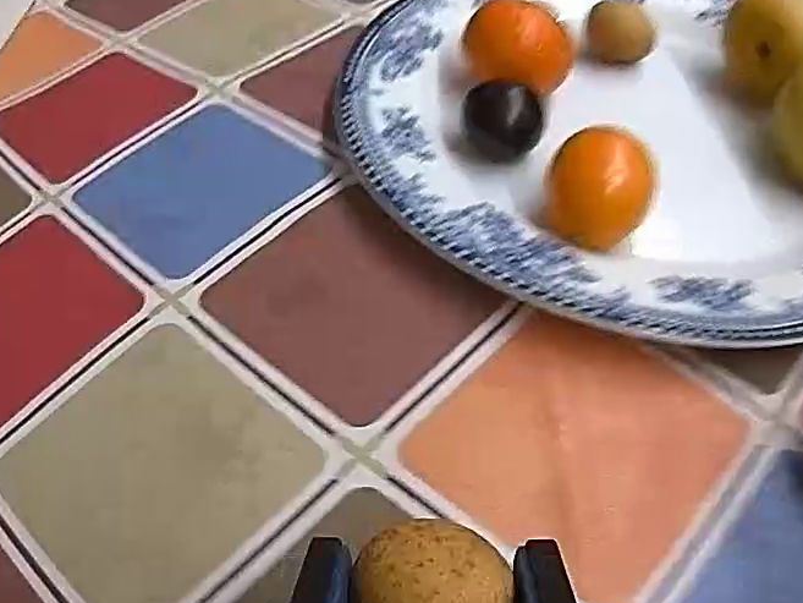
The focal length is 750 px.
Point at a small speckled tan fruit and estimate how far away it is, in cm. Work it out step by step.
Pixel: (429, 586)
Edge pixels: (353, 601), (512, 601)
Apparent size = 512 - 353 = 159 px
Actual size ≈ 2.4 cm
Distance = focal length * actual size / apparent size = 750 * 2.4 / 159 = 11.3 cm
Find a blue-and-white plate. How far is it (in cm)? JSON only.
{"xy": [735, 261], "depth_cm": 21.2}
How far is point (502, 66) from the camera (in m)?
0.238
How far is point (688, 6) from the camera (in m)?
0.294
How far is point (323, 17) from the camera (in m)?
0.297
